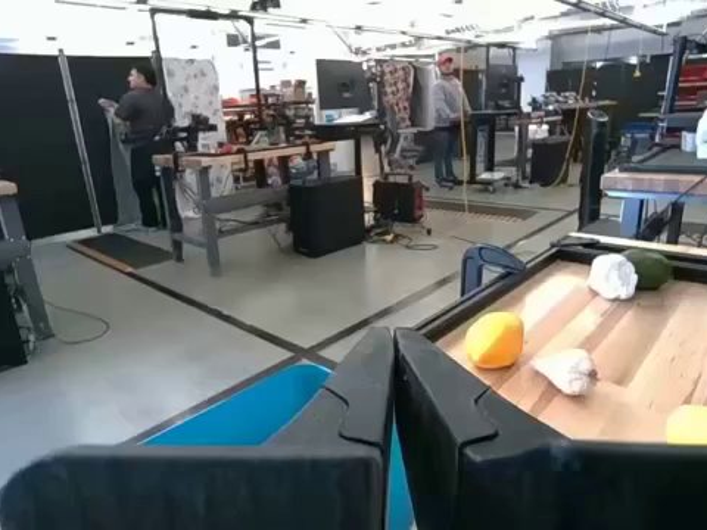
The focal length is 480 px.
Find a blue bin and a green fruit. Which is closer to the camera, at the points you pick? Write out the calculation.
Blue bin: pixel (276, 398), depth ~ 33.9 cm
Green fruit: pixel (651, 265), depth ~ 61.9 cm
Compare the depths: 33.9 < 61.9
Answer: blue bin
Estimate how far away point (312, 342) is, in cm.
248.7
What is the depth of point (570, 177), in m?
6.094
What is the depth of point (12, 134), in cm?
418.2
